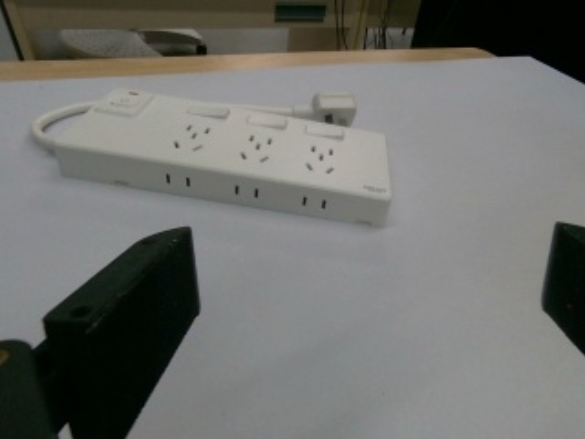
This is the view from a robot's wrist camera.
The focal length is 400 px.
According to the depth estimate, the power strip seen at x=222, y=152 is 261 millimeters from the camera.
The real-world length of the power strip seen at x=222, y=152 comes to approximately 210 millimeters.
